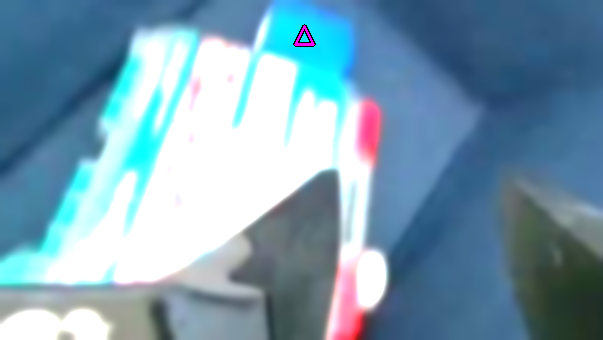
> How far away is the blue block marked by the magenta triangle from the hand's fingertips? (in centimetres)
20.8
